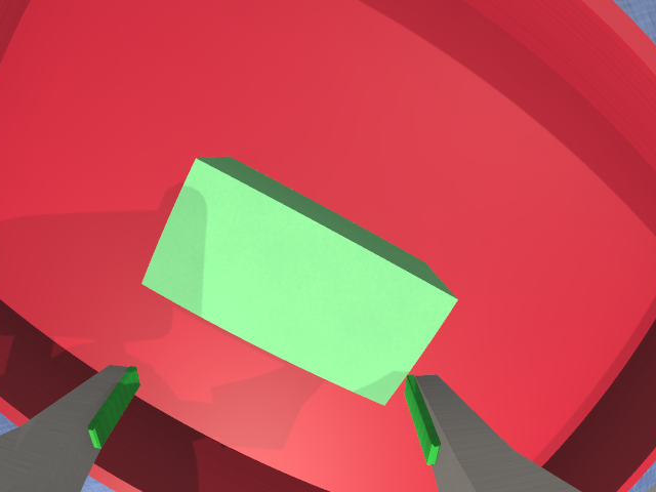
- foreground pick, the block at (x=296, y=279) vs the tray at (x=368, y=125): the block
- point (x=334, y=13) camera depth: 11 cm
- depth to point (x=138, y=112): 12 cm
- nearer item, point (x=455, y=319) vs point (x=326, y=342): point (x=326, y=342)
- depth at point (x=292, y=138): 12 cm
